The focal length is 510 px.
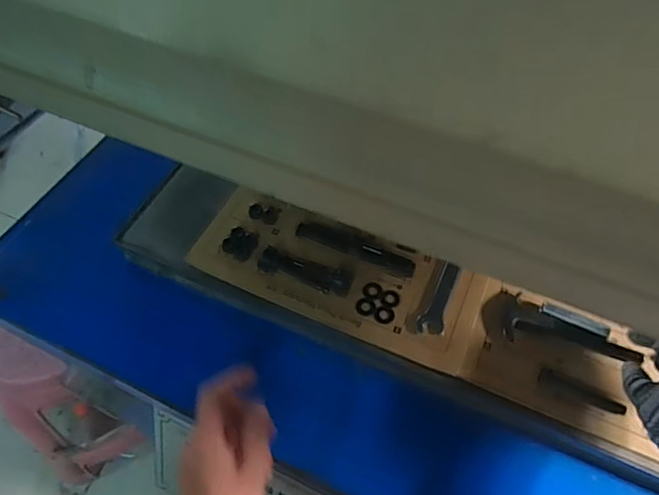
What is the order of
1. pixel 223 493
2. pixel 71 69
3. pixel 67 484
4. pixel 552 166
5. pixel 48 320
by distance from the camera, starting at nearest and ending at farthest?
pixel 552 166 → pixel 71 69 → pixel 223 493 → pixel 48 320 → pixel 67 484

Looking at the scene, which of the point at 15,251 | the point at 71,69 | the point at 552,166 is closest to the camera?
the point at 552,166

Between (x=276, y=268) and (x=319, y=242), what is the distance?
6.6 centimetres

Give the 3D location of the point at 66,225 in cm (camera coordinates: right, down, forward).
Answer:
(-38.9, -3.3, 74.9)

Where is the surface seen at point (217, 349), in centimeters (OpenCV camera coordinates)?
(-12.4, 11.4, 56.2)

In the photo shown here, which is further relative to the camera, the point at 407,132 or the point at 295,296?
the point at 295,296

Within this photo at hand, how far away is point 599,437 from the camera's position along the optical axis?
46.0 centimetres

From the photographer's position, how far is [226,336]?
560mm

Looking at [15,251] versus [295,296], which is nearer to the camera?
[295,296]

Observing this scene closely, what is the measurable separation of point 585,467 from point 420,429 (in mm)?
155

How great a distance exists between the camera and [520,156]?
0.146 m

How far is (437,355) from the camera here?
499mm

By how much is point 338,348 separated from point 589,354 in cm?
24.9

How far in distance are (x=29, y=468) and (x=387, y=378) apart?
1.360m

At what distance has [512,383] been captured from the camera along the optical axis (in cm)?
49.0

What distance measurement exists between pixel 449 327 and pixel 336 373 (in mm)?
125

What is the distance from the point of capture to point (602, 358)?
0.494m

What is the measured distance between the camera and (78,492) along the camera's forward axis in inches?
54.46

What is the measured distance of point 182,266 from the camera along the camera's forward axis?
57.7 cm

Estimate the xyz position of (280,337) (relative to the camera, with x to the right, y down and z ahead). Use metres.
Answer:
(-0.052, 0.097, 0.545)

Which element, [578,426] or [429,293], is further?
[429,293]

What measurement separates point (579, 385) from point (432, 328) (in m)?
0.146

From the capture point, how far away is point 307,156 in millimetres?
186
